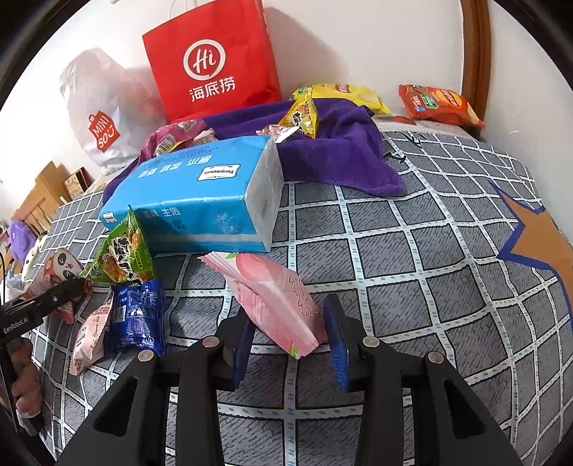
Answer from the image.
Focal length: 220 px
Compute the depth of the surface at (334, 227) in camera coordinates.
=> Estimated at 6.4 in.
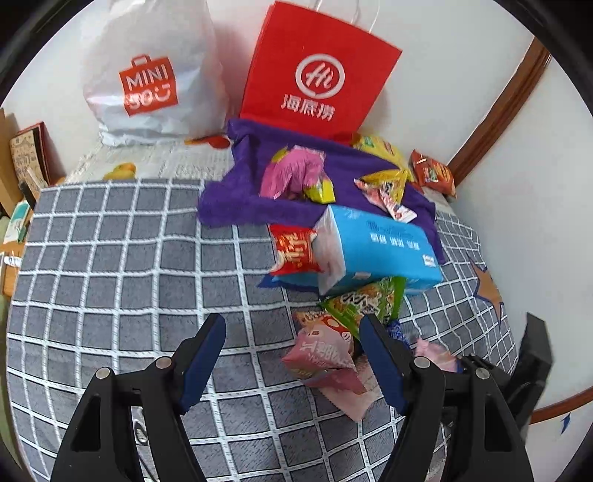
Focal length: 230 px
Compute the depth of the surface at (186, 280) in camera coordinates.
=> Estimated at 8.0 in.
